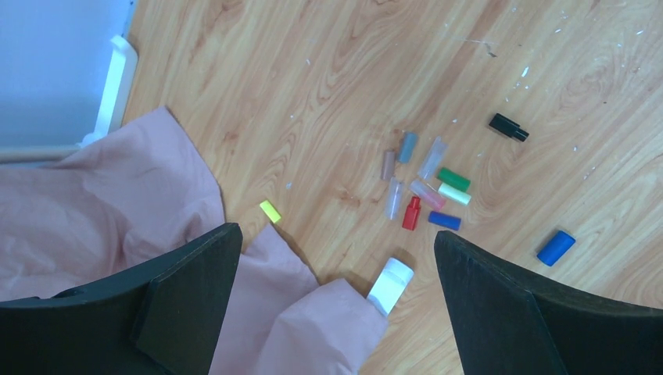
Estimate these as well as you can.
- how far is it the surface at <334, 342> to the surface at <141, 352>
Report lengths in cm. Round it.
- Just about 30cm.
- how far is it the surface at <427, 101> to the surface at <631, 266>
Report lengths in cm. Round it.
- Just about 23cm.
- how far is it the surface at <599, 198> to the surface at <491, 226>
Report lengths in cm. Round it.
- Just about 9cm.
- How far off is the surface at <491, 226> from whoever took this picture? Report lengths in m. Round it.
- The depth is 0.32m.
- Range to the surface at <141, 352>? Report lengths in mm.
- 77mm from the camera.
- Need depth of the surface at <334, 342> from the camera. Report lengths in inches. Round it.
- That's 14in.
